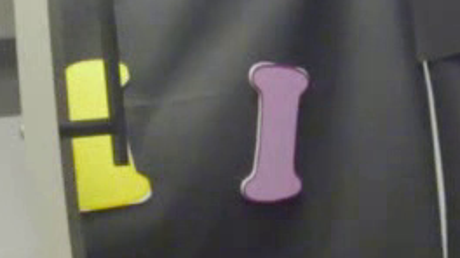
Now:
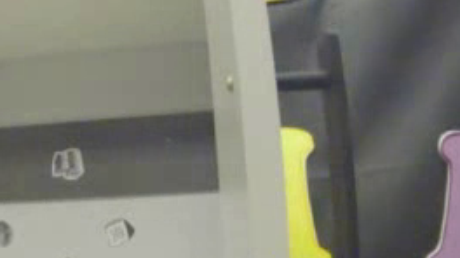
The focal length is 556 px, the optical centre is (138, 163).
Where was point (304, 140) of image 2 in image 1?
[119, 71]
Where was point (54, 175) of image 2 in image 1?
out of view
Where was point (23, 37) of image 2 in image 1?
out of view
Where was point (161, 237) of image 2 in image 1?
out of view
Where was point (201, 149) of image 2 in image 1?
[12, 76]
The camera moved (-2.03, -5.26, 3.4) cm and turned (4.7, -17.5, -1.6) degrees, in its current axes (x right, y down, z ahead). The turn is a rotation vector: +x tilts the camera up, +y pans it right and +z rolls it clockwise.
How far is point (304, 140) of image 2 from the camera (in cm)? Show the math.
In image 1: (119, 71)
Lens distortion: too large to triangulate
Depth by eye ≈ 92.2 cm
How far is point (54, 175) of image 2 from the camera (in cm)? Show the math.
In image 1: out of view, so can't triangulate
Depth by eye ≈ 75.4 cm
